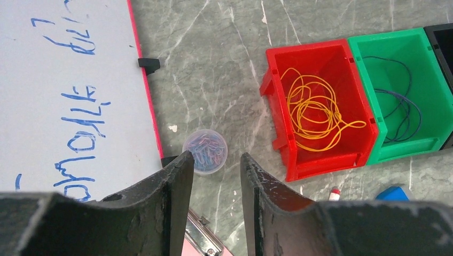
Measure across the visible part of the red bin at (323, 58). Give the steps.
True size ≈ 18.1 cm
Edge pixels: (303, 44), (333, 171)
Apparent size = √((333 − 303)² + (171 − 44)²) = 130 px
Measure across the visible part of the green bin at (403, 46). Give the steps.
True size ≈ 18.3 cm
Edge pixels: (394, 31), (413, 154)
Apparent size = √((413 − 394)² + (154 − 31)²) = 124 px
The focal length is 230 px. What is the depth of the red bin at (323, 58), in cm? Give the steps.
Depth = focal length × true size / apparent size = 230 × 18.1 / 130 = 32.0 cm
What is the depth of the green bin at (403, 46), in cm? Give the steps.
Depth = focal length × true size / apparent size = 230 × 18.3 / 124 = 33.9 cm
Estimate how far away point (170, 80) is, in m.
0.376
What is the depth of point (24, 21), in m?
0.231
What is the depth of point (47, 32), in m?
0.246
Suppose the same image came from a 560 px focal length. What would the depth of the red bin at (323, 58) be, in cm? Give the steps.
Depth = focal length × true size / apparent size = 560 × 18.1 / 130 = 78.0 cm
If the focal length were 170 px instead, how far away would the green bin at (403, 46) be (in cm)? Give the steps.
Depth = focal length × true size / apparent size = 170 × 18.3 / 124 = 25.1 cm
